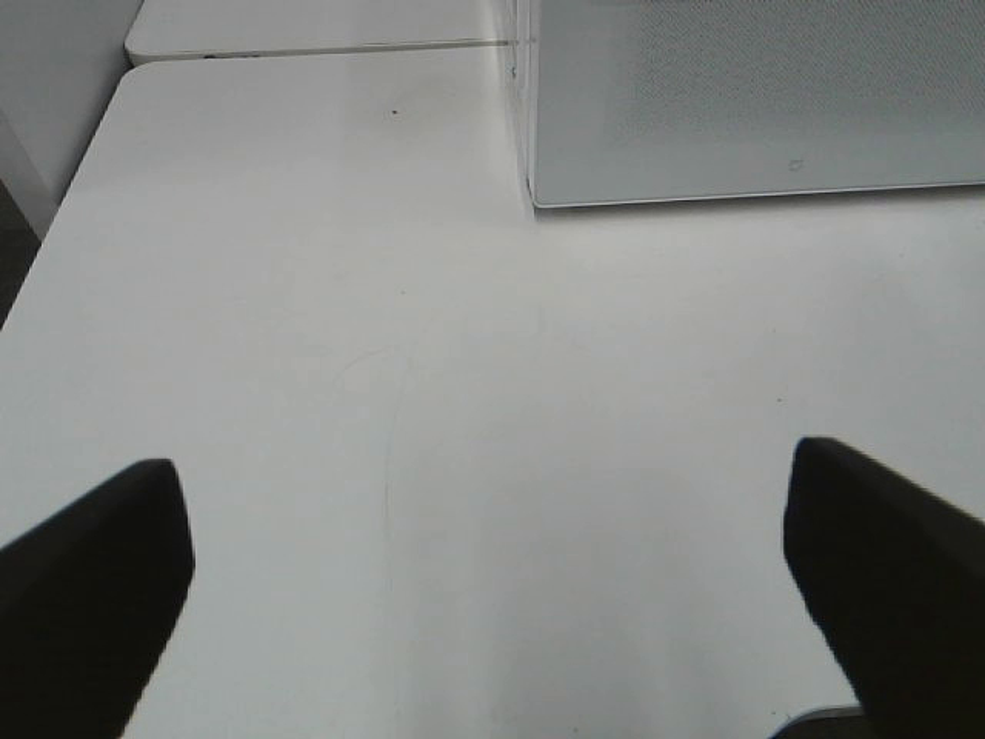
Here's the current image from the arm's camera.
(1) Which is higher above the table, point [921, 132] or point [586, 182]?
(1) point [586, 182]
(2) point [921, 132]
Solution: (2)
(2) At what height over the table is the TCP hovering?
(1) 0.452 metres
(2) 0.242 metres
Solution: (2)
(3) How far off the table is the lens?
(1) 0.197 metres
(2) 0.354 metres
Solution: (2)
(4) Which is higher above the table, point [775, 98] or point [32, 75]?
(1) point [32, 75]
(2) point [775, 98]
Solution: (2)
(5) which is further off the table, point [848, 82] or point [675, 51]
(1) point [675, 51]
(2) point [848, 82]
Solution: (1)
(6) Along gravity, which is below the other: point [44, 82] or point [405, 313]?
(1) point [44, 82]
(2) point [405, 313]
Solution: (2)
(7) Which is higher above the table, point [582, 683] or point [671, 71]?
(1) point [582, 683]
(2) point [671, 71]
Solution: (2)
